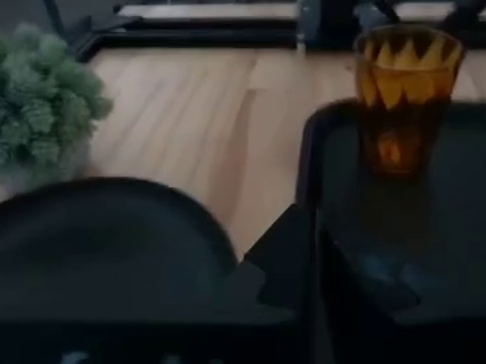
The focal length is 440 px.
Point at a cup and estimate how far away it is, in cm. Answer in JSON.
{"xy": [407, 54], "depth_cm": 38.5}
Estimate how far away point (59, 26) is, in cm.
270.0
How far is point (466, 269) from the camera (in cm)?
31.1
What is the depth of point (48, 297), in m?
0.31
